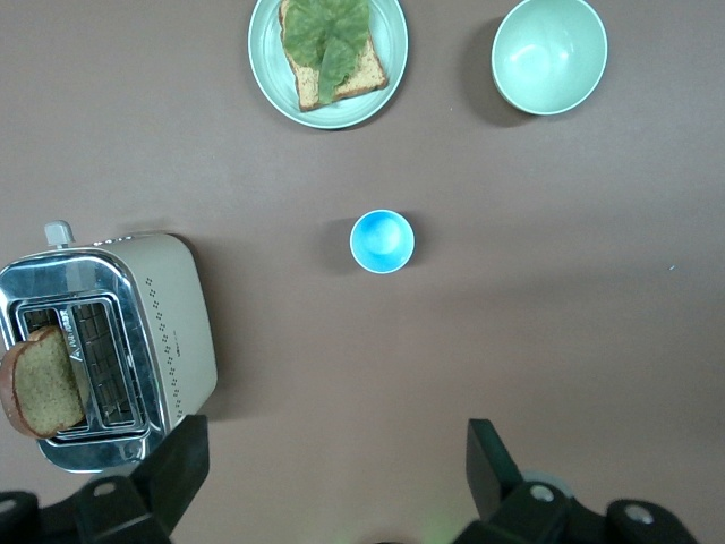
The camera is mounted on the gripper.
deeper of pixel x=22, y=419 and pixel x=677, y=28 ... pixel x=677, y=28
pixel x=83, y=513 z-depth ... 3.8 inches
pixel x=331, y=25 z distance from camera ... 21.0 inches
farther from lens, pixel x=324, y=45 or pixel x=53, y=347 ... pixel x=324, y=45
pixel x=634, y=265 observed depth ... 24.0 inches
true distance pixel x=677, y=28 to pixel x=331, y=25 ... 17.3 inches
